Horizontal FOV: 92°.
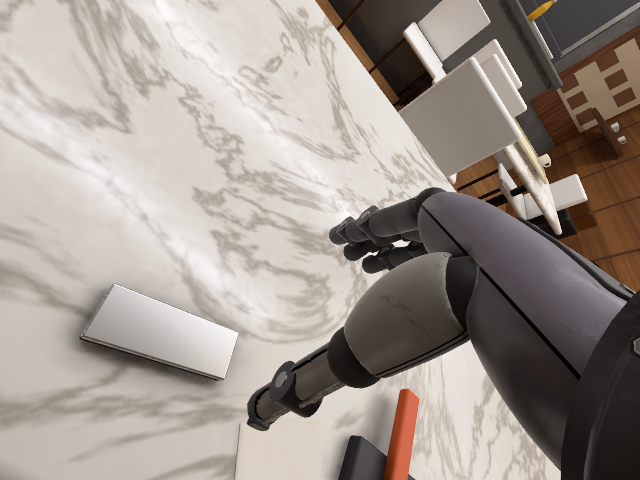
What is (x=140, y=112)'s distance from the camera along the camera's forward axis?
0.369 metres

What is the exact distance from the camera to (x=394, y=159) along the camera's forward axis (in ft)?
2.563

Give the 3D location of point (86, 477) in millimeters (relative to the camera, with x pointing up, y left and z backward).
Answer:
(-178, 175, -234)

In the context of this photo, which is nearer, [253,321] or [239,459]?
[239,459]

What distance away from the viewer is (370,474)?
0.375 meters

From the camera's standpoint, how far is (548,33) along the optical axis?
2.928 m

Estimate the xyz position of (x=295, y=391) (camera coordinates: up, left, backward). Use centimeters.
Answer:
(-5.0, 0.8, -10.3)

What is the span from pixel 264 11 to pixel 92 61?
404 mm

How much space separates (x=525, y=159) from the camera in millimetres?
2308

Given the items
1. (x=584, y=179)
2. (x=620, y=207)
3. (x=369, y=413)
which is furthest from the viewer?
(x=584, y=179)

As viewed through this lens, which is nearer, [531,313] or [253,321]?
[531,313]

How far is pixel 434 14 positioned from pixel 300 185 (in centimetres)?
295.9

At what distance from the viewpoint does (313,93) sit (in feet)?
2.096

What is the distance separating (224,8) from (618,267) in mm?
3600

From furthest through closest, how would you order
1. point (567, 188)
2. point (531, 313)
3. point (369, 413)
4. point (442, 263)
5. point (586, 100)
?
point (586, 100) → point (567, 188) → point (369, 413) → point (442, 263) → point (531, 313)

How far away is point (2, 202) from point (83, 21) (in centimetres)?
24.6

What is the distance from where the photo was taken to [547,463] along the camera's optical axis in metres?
0.743

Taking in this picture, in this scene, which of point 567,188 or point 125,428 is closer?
point 125,428

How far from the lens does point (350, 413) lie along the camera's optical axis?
41.5cm

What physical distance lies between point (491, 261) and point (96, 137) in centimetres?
38.9

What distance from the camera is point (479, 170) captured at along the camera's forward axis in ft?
13.715

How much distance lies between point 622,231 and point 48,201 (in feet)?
13.416

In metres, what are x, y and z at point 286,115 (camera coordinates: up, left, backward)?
(0.221, 0.059, -0.553)
